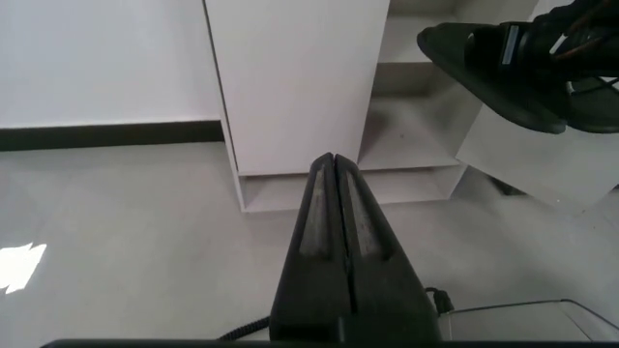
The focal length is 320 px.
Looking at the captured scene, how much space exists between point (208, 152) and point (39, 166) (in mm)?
381

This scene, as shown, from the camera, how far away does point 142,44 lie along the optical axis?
63.8 centimetres

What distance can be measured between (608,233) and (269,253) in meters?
0.765

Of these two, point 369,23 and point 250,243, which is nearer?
point 369,23

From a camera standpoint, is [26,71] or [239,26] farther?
[26,71]

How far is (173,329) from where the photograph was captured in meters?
0.530

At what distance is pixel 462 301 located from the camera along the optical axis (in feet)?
1.935

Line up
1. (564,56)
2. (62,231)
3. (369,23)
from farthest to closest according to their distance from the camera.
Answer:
(62,231) > (369,23) > (564,56)

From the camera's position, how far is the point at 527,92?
1.032ft

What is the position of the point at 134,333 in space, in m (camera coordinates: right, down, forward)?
(-0.292, 0.260, 0.527)

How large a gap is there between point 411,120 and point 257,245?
0.434 metres

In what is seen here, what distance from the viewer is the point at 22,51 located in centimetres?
62.4

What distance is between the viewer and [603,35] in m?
0.270

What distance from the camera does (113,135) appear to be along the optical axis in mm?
767

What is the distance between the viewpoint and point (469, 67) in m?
0.338

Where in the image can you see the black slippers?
(502, 78)

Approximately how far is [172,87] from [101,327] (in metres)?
0.496

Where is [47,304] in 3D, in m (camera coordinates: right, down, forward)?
(-0.450, 0.215, 0.541)
